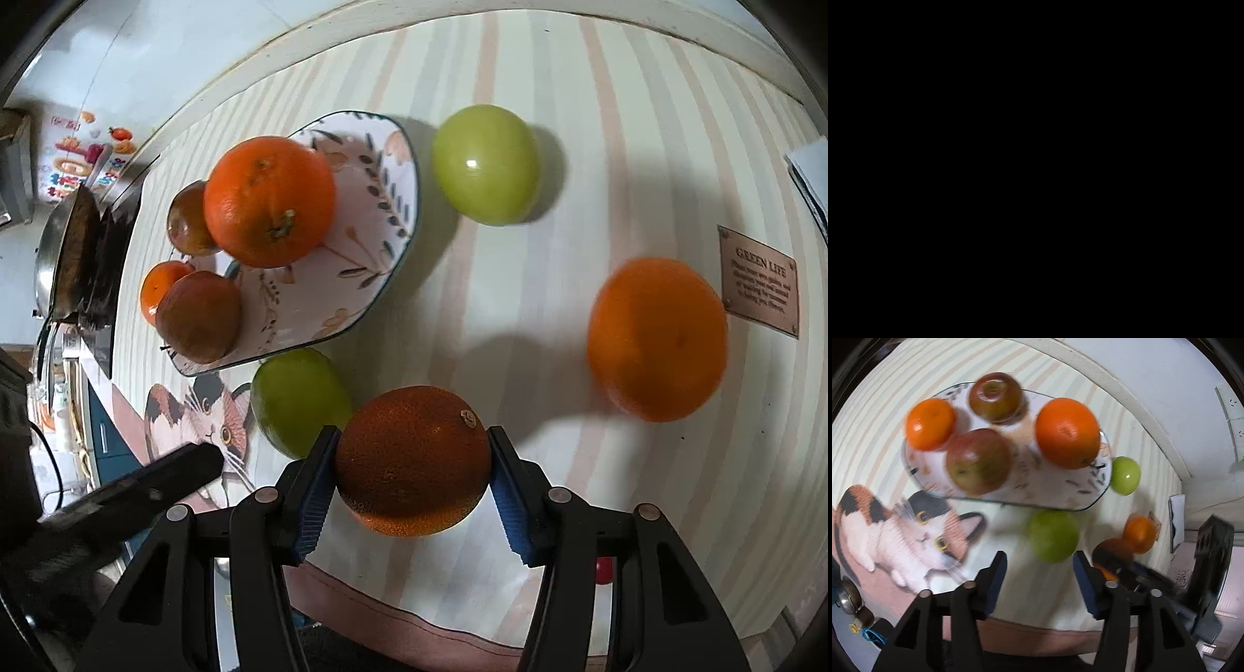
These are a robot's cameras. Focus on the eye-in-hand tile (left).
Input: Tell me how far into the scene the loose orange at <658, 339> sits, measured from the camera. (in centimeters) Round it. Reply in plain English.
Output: From where the picture was taken, the loose orange at <658, 339> is about 8 centimeters away.
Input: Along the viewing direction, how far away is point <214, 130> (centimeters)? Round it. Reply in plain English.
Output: The distance from the camera to point <214, 130> is 29 centimeters.
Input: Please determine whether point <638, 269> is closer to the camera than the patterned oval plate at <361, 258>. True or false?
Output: true
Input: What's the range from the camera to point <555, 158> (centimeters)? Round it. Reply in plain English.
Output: From the viewpoint of this photo, point <555, 158> is 14 centimeters away.
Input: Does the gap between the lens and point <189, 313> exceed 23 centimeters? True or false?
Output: false
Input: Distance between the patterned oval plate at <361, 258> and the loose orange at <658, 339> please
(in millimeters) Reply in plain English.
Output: Straight-line distance, the patterned oval plate at <361, 258> to the loose orange at <658, 339>: 150 millimeters.
